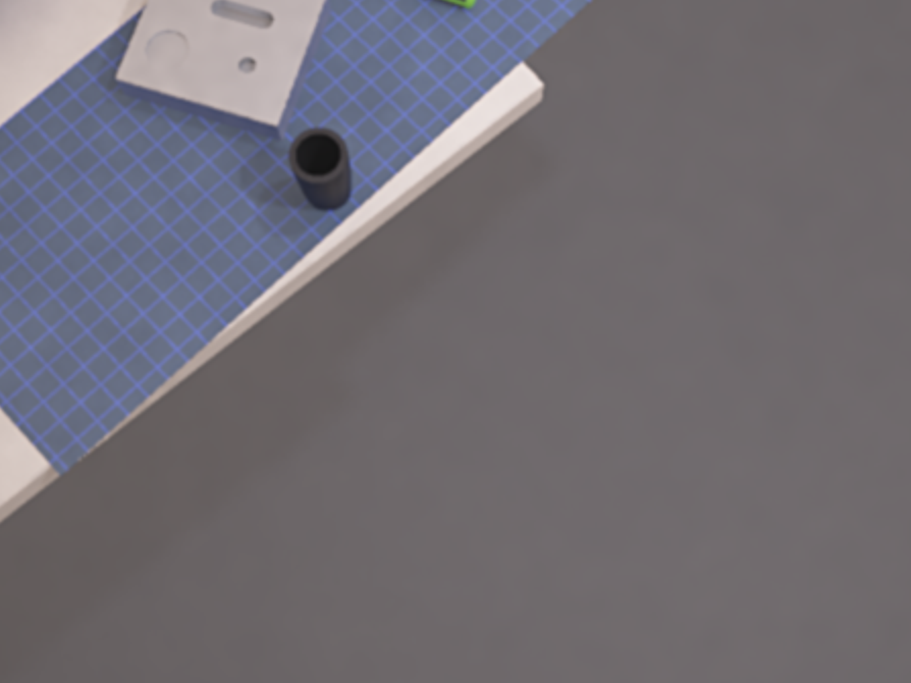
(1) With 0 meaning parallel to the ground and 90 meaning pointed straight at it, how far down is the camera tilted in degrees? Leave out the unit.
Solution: 75
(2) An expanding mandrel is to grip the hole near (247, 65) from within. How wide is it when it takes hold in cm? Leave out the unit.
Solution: 1.2
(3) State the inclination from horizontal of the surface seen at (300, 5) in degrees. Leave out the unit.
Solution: 0
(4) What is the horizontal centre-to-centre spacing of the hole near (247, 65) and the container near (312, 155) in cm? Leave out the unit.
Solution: 9.7
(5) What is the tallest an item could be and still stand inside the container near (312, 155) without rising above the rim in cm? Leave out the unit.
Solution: 5.6
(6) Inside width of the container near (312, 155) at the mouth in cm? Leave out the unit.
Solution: 3.0
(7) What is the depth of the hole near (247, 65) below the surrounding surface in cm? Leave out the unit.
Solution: 0.8
